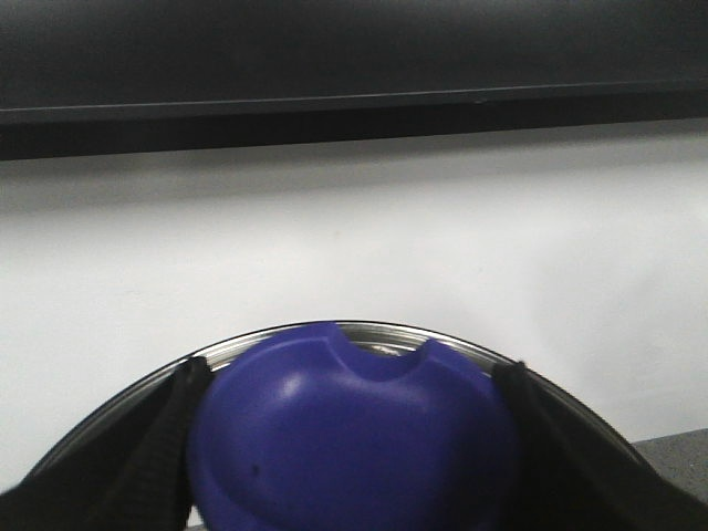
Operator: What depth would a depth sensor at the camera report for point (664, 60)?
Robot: Estimated at 29.9 cm.
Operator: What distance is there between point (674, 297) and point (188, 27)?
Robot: About 40.3 cm.
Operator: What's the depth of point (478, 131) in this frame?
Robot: Close to 28.2 cm.
